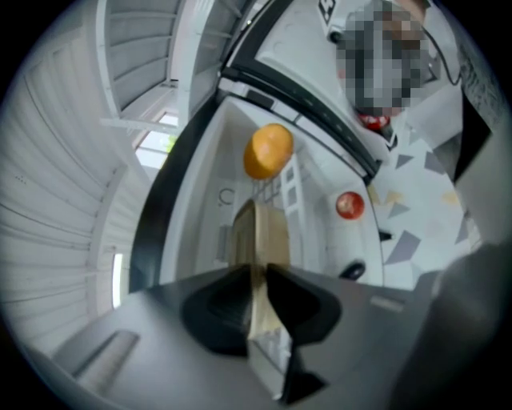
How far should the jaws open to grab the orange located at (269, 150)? 6.0 cm
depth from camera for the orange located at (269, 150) 14.7 cm
